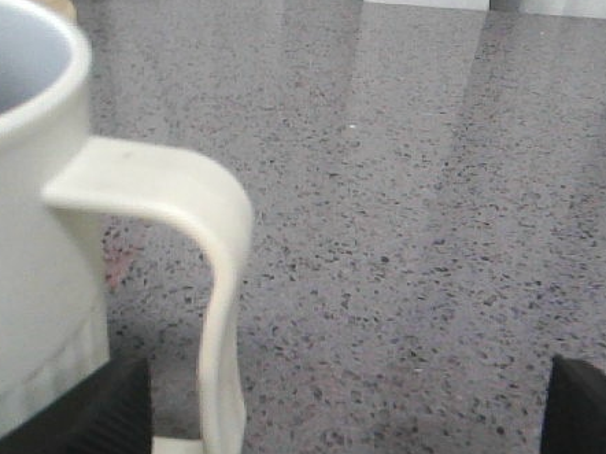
Query: Is pixel (14, 21) in front of pixel (33, 446), as seen from the camera? (Y/N)
Result: N
Query: Of pixel (32, 67) and pixel (443, 181), which has the smaller depth?
Result: Pixel (32, 67)
Query: Please tell me the depth of pixel (195, 192) as seen from the camera. Give it in mm.
Result: 102 millimetres
Query: What's the camera's distance to pixel (516, 143) in mm?
Result: 320 millimetres
